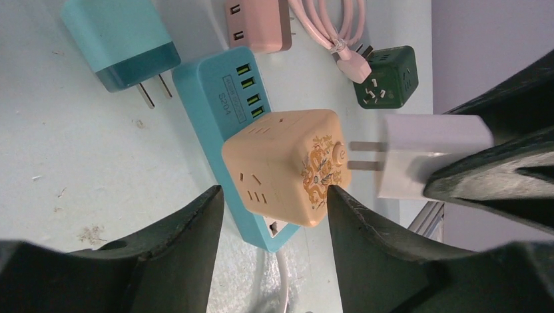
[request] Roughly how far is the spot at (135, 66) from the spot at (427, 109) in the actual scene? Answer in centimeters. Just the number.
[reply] 55.0
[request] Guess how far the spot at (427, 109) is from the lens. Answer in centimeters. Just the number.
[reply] 55.4
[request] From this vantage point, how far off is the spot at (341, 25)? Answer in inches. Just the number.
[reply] 12.5
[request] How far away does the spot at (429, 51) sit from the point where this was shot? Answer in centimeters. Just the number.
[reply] 53.0
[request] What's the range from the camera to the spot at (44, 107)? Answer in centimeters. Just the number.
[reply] 14.5
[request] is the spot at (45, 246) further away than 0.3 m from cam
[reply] No
